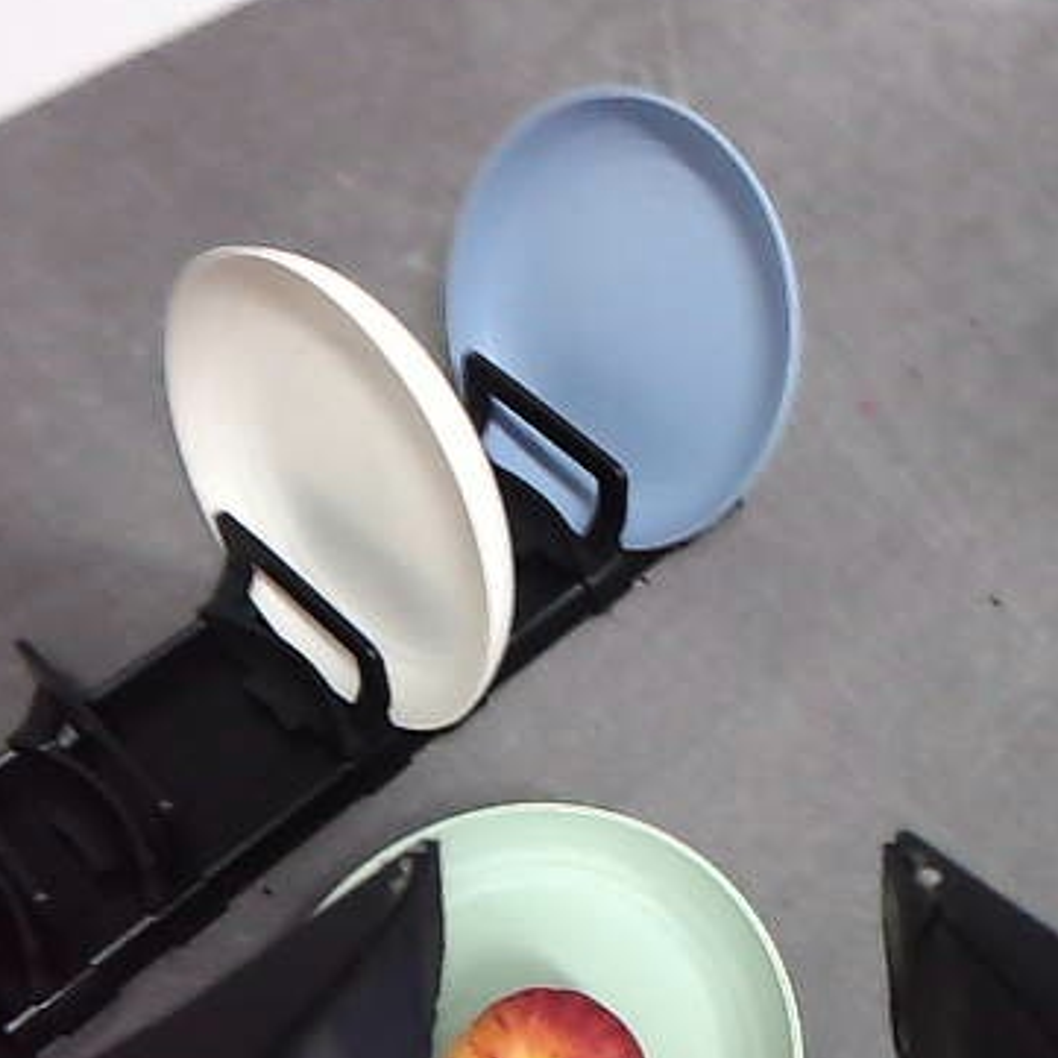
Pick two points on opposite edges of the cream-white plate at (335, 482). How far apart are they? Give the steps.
True size ≈ 19.5 cm
Edges: (212, 251), (473, 703)
Size in pixels = √((473 − 212)² + (703 − 251)²) = 522 px
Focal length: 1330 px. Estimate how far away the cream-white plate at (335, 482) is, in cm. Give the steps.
Distance = focal length × true size / size in pixels = 1330 × 19.5 / 522 = 49.7 cm
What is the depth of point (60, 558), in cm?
63.3
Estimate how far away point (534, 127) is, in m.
0.58
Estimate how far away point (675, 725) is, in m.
0.58
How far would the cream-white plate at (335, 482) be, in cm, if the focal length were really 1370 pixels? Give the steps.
Distance = focal length × true size / size in pixels = 1370 × 19.5 / 522 = 51.2 cm
